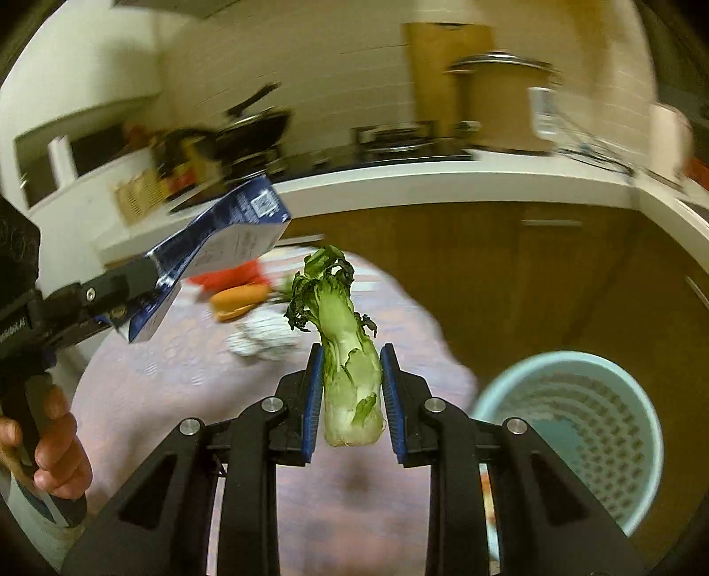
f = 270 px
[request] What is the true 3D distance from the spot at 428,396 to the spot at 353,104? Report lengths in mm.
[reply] Best guess: 980 mm.
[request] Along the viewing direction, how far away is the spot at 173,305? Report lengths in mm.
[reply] Roughly 402 mm.
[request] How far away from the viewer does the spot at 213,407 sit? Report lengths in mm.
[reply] 240 mm from the camera.
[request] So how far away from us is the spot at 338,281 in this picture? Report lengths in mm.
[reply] 128 mm.
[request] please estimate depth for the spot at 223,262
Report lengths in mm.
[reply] 162 mm or so.
